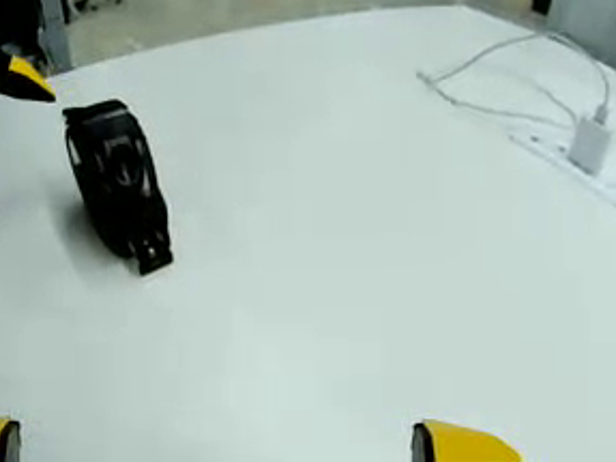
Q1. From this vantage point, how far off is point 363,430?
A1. 20.0 cm

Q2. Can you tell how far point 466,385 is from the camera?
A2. 22.0 cm

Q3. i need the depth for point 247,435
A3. 19.2 cm

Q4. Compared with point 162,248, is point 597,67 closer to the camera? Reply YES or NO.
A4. NO

